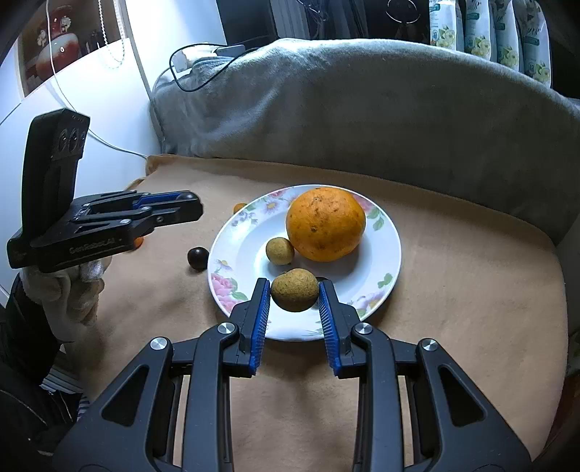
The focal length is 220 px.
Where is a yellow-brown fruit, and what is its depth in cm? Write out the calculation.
Position in the image: (325, 220)
Endpoints: (290, 241), (360, 206)
Apparent size = √((360 - 290)² + (241 - 206)²) = 78 px
Actual size ≈ 6.8 cm
Depth = focal length × actual size / apparent size = 220 × 6.8 / 78 = 19.2 cm
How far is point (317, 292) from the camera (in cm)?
11.3
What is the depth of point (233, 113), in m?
0.30
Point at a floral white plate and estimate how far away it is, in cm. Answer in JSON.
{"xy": [363, 277], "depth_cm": 18.1}
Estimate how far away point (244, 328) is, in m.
0.08
